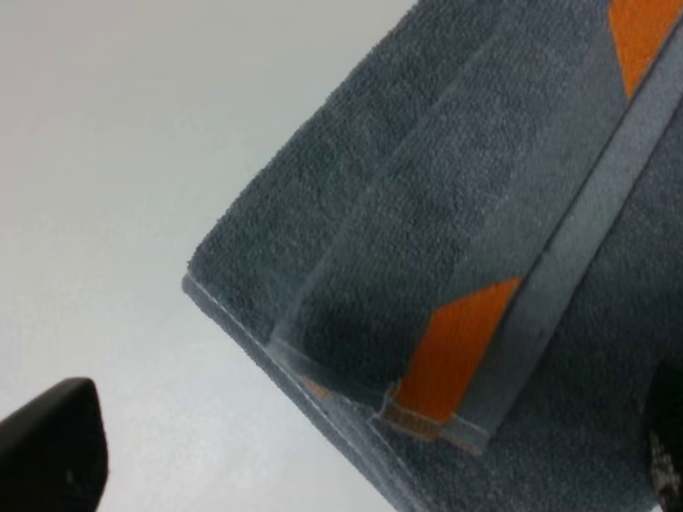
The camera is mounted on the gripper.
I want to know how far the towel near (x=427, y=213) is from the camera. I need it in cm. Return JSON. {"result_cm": 18.5}
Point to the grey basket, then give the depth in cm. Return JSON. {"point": null, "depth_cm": null}
